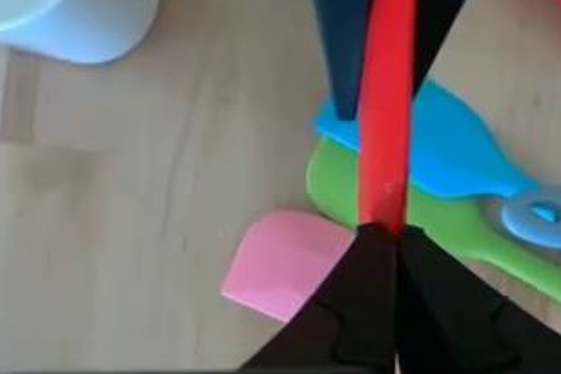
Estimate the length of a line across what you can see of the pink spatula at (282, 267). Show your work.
Actual size ≈ 3.8 cm
Edges: (260, 312), (309, 214)
Size in the image = sqrt((309 - 260)^2 + (312 - 214)^2) = 110 px
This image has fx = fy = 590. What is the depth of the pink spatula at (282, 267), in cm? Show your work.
Distance from the camera = focal length * actual size / size in the image = 590 * 3.8 / 110 = 20.4 cm
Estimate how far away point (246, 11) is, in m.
0.21
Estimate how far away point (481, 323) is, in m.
0.07
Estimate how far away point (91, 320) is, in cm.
20.4
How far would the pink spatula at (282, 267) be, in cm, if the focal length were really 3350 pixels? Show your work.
Distance from the camera = focal length * actual size / size in the image = 3350 * 3.8 / 110 = 115.7 cm
